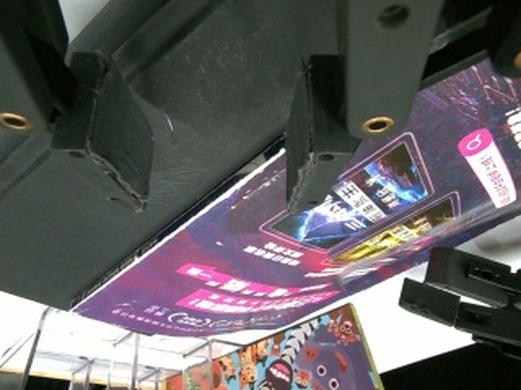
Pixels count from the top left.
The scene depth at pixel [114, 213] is 14.7cm.
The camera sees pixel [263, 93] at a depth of 11.4cm.
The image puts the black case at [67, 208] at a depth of 14.2cm.
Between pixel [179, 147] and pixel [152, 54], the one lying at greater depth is pixel [179, 147].
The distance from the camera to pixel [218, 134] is 12.4cm.
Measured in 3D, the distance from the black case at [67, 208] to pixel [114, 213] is 1.9cm.
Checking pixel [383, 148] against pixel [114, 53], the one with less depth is pixel [114, 53].
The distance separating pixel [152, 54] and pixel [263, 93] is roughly 3.6cm.
